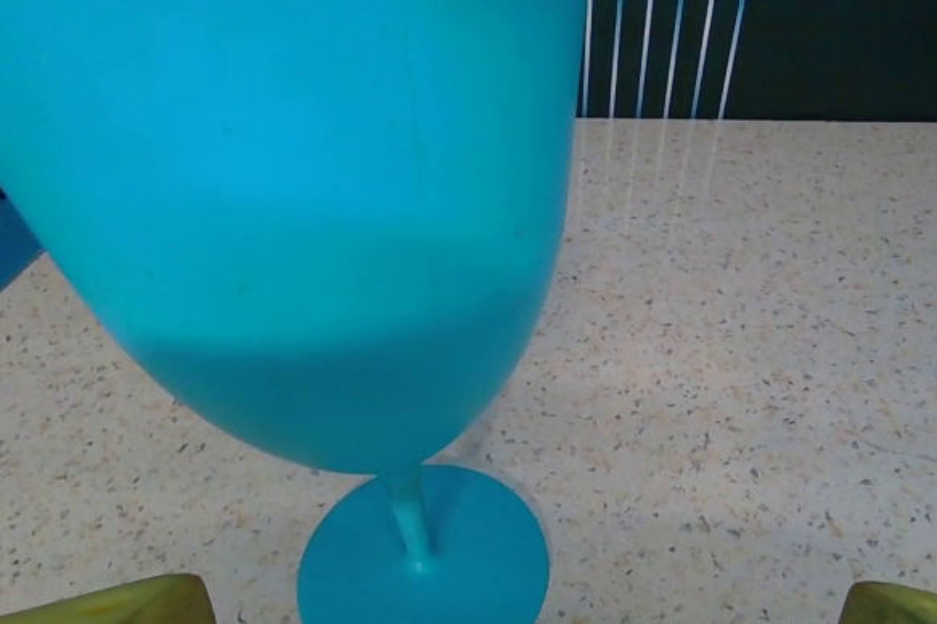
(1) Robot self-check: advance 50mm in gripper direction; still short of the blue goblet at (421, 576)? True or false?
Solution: true
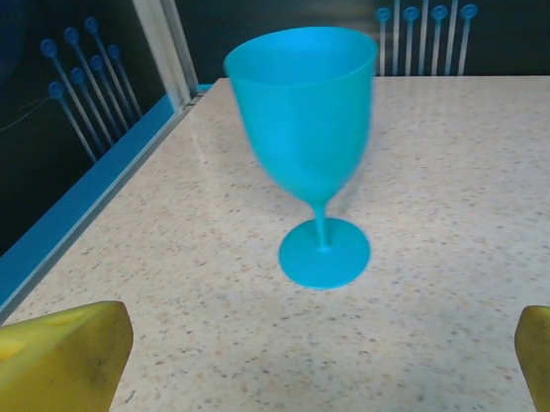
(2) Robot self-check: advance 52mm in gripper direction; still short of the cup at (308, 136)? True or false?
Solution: true
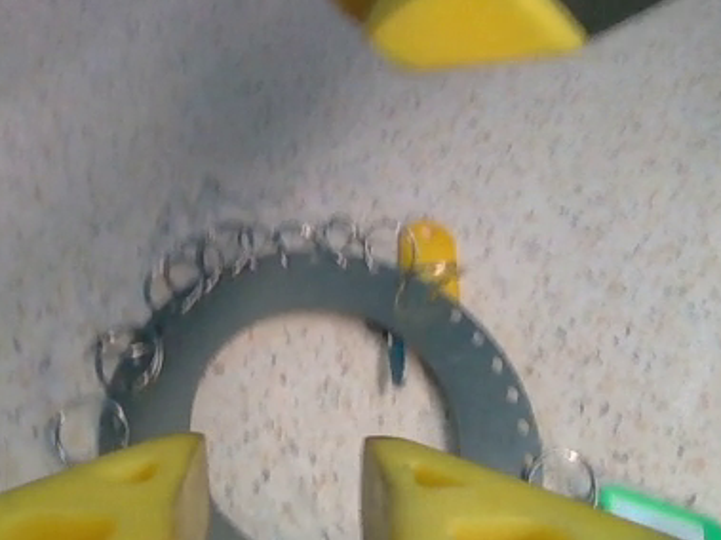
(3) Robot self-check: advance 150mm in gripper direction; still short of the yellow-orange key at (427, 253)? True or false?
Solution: true
